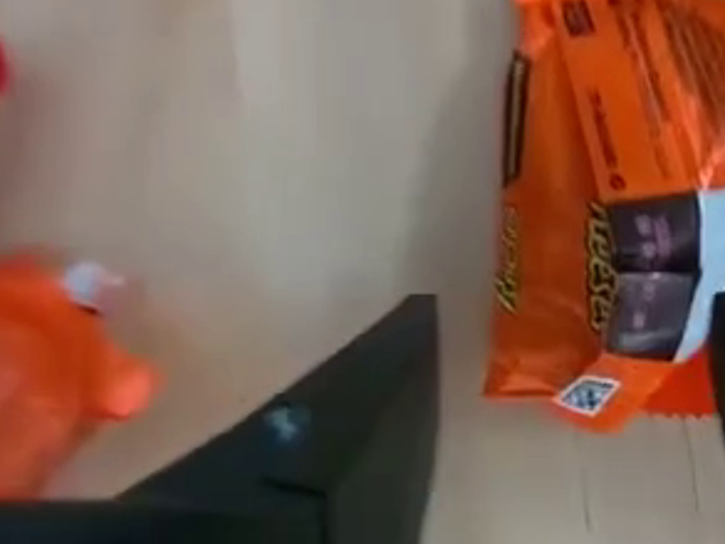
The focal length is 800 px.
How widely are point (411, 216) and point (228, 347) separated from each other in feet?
0.125

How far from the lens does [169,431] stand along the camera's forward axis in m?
0.145

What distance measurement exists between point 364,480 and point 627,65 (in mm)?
85

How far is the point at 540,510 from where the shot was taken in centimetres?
14.1

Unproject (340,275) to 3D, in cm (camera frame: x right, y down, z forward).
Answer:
(-0.3, 0.0, 14.5)

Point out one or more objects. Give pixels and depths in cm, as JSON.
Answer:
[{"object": "orange packet", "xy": [632, 223], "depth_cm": 12.0}]

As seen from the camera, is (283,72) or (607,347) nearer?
(607,347)

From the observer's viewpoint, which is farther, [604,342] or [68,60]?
[68,60]

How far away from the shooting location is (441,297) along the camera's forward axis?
14.3cm

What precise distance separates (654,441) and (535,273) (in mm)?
41

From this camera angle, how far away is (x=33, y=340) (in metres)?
0.127

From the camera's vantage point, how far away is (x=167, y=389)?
0.145m

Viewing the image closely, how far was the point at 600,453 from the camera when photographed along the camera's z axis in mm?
141

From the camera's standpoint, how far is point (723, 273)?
0.396ft

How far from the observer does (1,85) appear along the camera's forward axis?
13.9cm

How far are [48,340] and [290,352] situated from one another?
0.037 meters

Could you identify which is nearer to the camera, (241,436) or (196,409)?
(241,436)

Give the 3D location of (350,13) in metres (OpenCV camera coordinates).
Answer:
(-0.002, -0.047, 0.147)
